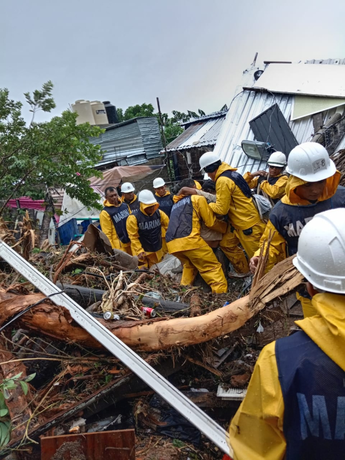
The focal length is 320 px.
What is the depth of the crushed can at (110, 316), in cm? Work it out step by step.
Edge pixels: (103, 316), (119, 316)
True size ≈ 13.6 cm
Size in the image = 119 − 103 = 16 px
Depth = focal length × true size ÷ size in the image = 320 × 13.6 ÷ 16 = 272.0 cm
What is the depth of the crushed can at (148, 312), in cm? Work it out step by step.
Edge pixels: (141, 310), (155, 313)
True size ≈ 13.3 cm
Size in the image = √((155 − 141)² + (313 − 310)²) = 14 px
Depth = focal length × true size ÷ size in the image = 320 × 13.3 ÷ 14 = 304.0 cm
